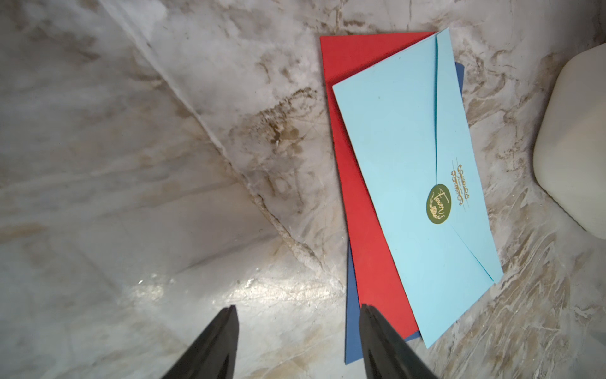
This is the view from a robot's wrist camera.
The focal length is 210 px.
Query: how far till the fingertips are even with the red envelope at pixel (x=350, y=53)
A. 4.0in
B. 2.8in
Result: A
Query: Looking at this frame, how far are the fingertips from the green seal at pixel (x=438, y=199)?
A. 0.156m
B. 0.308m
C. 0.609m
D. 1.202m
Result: A
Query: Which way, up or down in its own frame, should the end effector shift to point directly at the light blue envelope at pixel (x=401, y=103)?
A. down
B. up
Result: B
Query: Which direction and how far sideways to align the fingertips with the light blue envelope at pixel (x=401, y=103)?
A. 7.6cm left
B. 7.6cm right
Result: B
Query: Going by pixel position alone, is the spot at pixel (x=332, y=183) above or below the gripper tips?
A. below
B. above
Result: B
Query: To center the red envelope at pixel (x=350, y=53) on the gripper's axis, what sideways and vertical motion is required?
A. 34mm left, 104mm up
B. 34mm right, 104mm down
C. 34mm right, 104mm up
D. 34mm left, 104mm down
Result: C
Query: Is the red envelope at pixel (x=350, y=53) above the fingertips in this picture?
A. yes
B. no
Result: A
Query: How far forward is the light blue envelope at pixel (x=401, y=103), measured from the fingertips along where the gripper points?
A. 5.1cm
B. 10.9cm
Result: B
